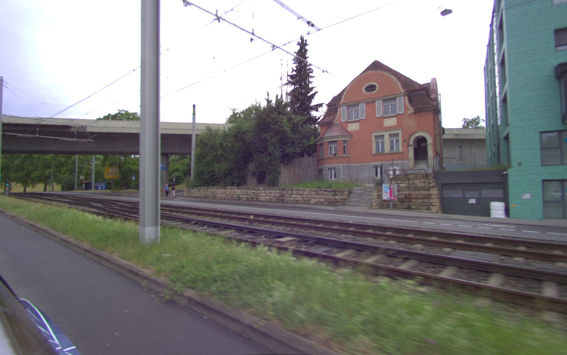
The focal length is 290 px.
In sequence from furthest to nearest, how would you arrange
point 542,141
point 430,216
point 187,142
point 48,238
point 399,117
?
1. point 187,142
2. point 399,117
3. point 542,141
4. point 430,216
5. point 48,238

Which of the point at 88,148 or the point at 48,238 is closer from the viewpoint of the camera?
the point at 48,238

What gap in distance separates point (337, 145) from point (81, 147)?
3883 cm

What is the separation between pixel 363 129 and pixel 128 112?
2201 inches

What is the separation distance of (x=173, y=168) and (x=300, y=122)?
59694 millimetres

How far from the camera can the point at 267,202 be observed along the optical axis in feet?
87.8

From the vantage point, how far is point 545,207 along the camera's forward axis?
710 inches

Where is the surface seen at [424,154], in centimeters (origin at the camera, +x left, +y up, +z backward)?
(-1363, 202, -2757)

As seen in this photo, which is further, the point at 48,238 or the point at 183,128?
the point at 183,128

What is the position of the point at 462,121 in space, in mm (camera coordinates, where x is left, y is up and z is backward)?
(-44653, 13107, -71706)

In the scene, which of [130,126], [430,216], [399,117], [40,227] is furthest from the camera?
[130,126]

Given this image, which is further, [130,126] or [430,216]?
[130,126]

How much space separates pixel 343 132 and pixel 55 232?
25.0 metres

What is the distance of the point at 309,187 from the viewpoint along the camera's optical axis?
24823mm

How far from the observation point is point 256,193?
93.2 feet

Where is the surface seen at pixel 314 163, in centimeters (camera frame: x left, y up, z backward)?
(-372, 133, -3105)

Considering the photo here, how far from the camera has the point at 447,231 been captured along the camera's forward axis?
919cm

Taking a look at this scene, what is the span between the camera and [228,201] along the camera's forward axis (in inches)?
1093

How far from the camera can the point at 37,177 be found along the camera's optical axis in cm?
7674

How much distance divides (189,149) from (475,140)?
162 ft

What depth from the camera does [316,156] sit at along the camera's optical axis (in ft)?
103

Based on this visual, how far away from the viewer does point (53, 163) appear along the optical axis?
238 feet

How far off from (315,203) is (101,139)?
3729 centimetres
